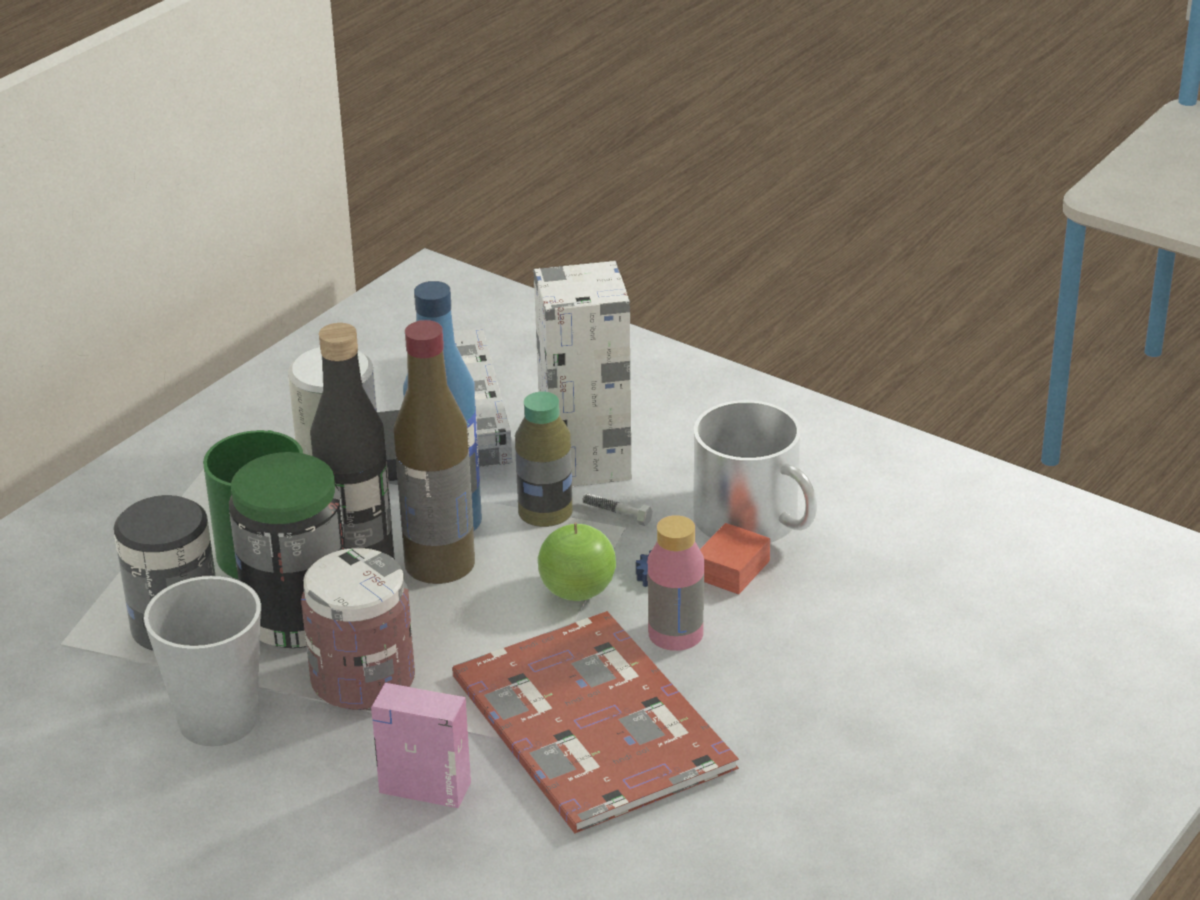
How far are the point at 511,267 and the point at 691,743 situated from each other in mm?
2475

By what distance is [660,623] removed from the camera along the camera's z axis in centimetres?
188.6

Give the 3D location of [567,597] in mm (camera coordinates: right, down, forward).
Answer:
(-27, 121, 1930)

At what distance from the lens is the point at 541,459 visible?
6.543ft

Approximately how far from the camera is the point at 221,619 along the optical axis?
1.826 metres

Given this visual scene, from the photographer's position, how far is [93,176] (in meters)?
2.177

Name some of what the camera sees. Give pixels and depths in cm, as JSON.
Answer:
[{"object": "block", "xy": [734, 558], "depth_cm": 195.5}, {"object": "can", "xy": [160, 552], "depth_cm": 184.0}]

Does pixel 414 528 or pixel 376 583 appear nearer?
pixel 376 583

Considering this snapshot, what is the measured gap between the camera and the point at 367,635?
1.793 m

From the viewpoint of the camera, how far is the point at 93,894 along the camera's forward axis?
1684 millimetres

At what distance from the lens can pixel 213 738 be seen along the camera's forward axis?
5.926 ft

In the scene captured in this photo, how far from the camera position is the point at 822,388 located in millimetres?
3850

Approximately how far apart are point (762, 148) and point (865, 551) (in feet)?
8.644

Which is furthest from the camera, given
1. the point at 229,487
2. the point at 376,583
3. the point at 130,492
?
the point at 130,492

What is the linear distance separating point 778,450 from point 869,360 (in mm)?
1901

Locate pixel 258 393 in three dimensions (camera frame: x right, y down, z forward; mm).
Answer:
(-322, -53, 2220)

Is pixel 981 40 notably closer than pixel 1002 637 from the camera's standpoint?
No

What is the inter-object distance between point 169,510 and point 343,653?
7.75 inches
